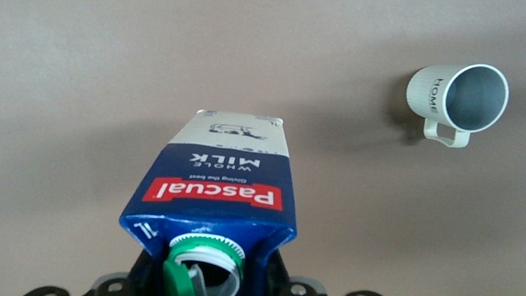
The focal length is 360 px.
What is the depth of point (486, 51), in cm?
51.3
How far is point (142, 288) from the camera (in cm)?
12.1
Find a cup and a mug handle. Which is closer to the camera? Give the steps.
Cup: at (459, 97), depth ≈ 51.3 cm
Mug handle: at (462, 136), depth ≈ 45.2 cm
Comparison: 45.2 < 51.3
Answer: mug handle
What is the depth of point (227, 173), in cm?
16.1
